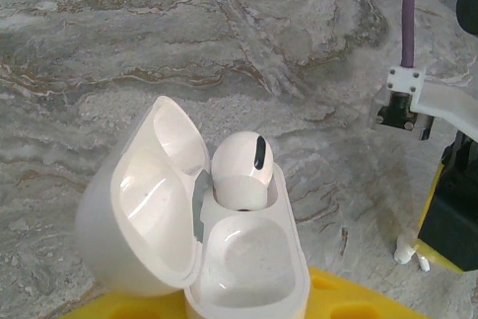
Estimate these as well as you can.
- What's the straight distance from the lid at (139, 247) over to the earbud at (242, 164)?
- 30 mm
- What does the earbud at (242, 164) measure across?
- 13 mm
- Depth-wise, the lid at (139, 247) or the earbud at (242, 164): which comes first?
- the lid
